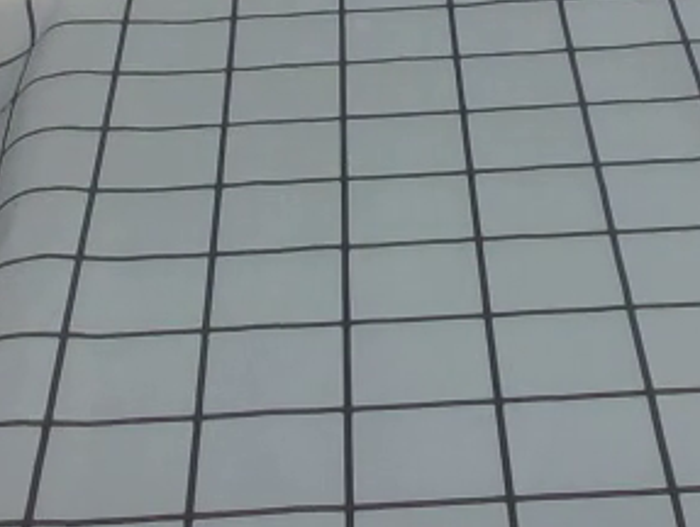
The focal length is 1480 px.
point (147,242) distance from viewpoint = 57.1 centimeters
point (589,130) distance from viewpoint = 60.8 centimeters
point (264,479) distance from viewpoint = 47.6 centimeters
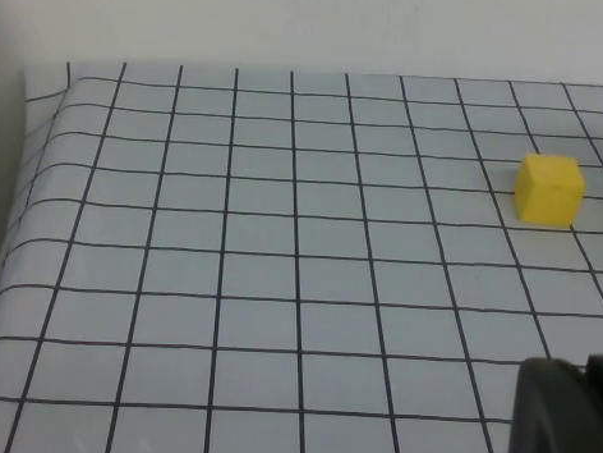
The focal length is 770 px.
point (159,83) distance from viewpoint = 68.2 centimeters
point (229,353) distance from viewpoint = 45.7 centimeters
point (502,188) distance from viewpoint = 60.9 centimeters
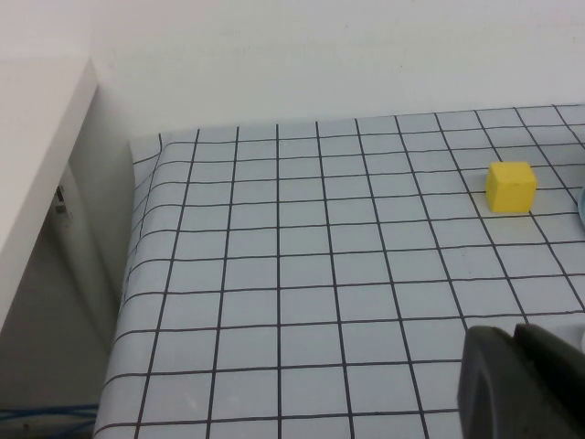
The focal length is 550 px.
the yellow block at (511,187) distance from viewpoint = 54.3 centimeters
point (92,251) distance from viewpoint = 75.4 centimeters
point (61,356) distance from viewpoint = 101.2 centimeters
